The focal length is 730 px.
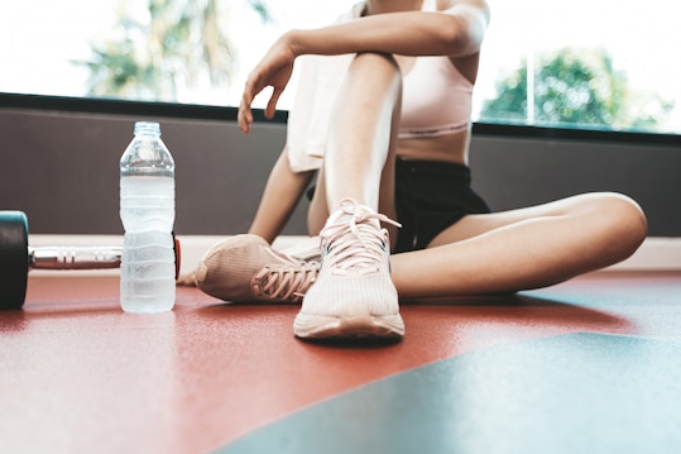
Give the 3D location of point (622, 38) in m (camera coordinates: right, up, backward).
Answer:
(1.16, 0.77, -2.99)

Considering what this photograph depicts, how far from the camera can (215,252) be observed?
1.24 meters

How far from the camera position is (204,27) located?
2493 mm

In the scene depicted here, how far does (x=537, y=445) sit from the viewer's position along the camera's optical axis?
54 cm

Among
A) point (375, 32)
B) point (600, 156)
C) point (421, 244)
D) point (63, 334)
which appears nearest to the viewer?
point (63, 334)

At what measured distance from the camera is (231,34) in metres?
2.51

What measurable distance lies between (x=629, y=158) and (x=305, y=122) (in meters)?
1.69

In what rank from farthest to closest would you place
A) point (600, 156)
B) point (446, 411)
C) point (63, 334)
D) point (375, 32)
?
point (600, 156) > point (375, 32) > point (63, 334) > point (446, 411)

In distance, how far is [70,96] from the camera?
2.32m

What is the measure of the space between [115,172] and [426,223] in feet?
3.92

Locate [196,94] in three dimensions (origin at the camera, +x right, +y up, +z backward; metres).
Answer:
(-0.49, 0.45, -2.46)

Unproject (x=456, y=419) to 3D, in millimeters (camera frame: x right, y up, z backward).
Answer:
(95, -157, -598)

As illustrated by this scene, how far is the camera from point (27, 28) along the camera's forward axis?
2358mm

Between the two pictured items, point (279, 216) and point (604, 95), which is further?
point (604, 95)

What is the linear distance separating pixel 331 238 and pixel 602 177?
207cm

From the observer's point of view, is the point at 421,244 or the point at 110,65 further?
the point at 110,65

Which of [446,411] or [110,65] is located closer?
[446,411]

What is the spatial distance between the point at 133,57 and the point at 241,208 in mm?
622

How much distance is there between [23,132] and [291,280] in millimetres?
1373

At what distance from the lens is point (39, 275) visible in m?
2.24

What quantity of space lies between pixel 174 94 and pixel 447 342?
5.76 ft

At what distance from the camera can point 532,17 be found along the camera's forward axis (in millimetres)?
2834

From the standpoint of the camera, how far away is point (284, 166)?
1.69 metres
